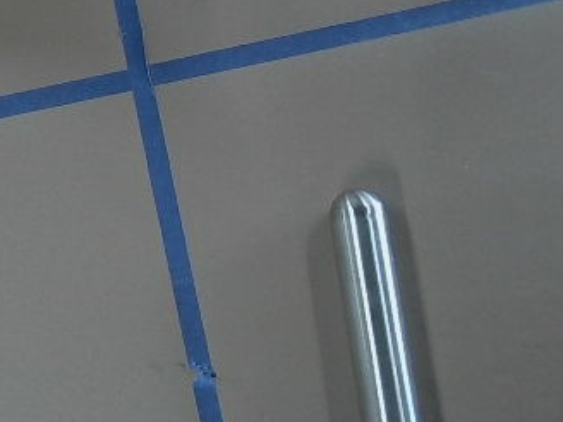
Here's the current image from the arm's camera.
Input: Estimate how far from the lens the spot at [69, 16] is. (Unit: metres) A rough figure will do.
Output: 0.36 m.
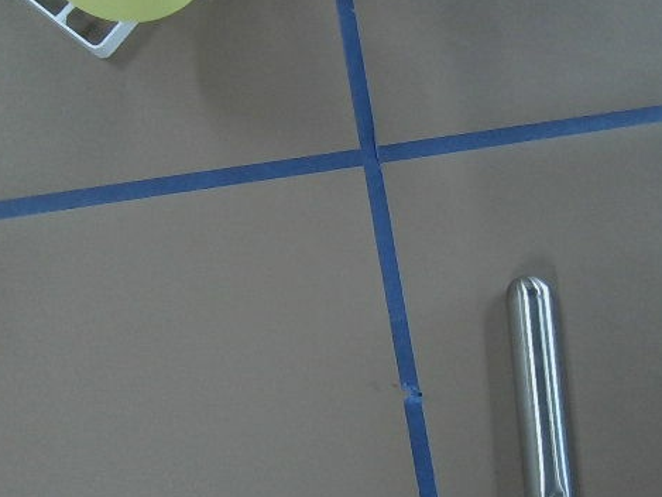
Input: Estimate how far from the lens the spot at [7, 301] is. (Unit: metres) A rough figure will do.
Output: 0.35 m.
